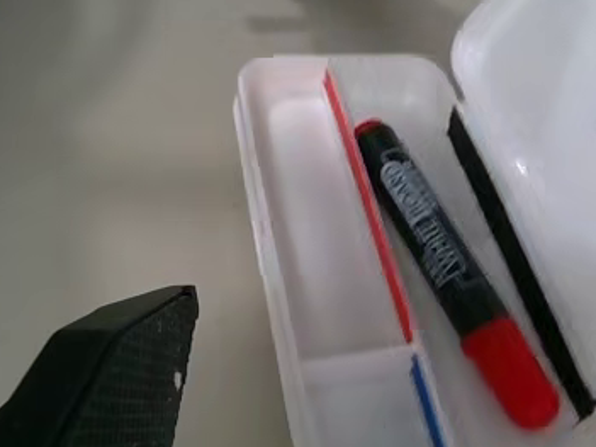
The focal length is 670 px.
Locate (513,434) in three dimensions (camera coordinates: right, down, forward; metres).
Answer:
(0.062, 0.060, 0.183)

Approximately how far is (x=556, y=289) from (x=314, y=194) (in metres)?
0.09

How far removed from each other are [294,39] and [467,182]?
105mm

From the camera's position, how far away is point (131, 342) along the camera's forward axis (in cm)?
8.0

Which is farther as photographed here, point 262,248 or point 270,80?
point 270,80

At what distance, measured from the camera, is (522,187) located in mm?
220

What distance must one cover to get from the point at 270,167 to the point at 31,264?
0.08 m

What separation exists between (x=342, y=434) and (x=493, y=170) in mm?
105

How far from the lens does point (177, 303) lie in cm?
9.5

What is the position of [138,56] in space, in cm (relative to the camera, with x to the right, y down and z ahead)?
(-6.3, -6.7, 27.9)

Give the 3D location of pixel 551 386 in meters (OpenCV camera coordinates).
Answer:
(0.073, 0.047, 0.185)

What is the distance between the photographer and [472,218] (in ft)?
0.75

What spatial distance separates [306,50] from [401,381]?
0.16 meters

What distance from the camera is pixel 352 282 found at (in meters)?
0.21

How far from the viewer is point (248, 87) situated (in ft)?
0.81

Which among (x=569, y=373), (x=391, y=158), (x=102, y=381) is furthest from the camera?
(x=391, y=158)

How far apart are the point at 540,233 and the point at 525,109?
0.152 ft

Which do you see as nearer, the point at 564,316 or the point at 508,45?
the point at 564,316

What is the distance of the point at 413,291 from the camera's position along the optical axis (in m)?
0.21

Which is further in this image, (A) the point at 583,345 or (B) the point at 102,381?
(A) the point at 583,345

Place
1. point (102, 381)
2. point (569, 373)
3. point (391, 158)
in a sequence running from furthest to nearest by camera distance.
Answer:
point (391, 158) → point (569, 373) → point (102, 381)

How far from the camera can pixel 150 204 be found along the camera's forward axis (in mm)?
232

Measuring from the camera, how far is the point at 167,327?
91 millimetres
